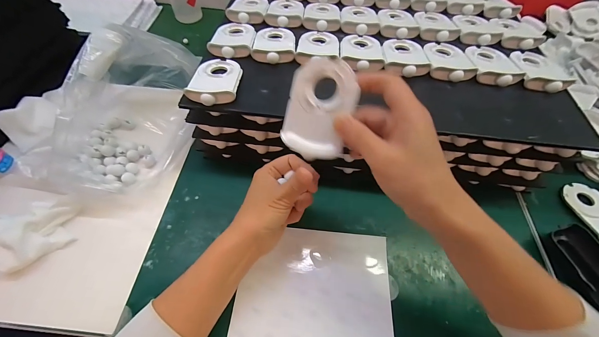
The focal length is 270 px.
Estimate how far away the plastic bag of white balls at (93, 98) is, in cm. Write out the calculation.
Opposite edges: (163, 37), (70, 192)
Real size ≈ 25.8 cm
Size in pixels = √((163 - 70)² + (192 - 37)²) = 181 px
Depth = focal length × real size / size in pixels = 270 × 25.8 / 181 = 38.5 cm
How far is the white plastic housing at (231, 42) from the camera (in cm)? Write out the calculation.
Opposite edges: (207, 42), (253, 42)
Real size ≈ 6.5 cm
Size in pixels = 253 - 207 = 46 px
Depth = focal length × real size / size in pixels = 270 × 6.5 / 46 = 38.2 cm
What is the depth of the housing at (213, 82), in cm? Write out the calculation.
Opposite edges: (184, 88), (237, 88)
Real size ≈ 6.5 cm
Size in pixels = 237 - 184 = 53 px
Depth = focal length × real size / size in pixels = 270 × 6.5 / 53 = 33.1 cm
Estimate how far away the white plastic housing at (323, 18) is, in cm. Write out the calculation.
Opposite edges: (302, 19), (340, 19)
Real size ≈ 6.1 cm
Size in pixels = 340 - 302 = 38 px
Depth = focal length × real size / size in pixels = 270 × 6.1 / 38 = 43.3 cm
